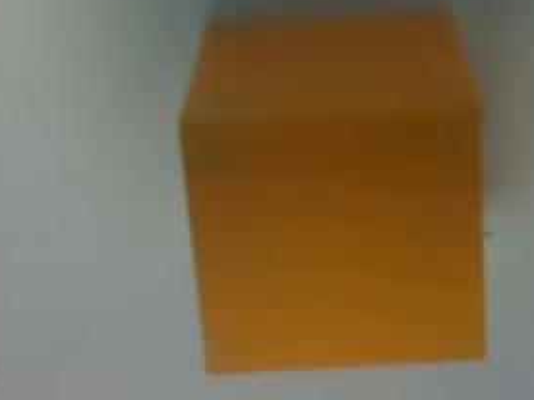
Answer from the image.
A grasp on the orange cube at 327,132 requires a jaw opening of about 3.9 centimetres.
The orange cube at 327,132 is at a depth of 15.6 centimetres.
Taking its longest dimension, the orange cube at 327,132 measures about 5.5 centimetres.
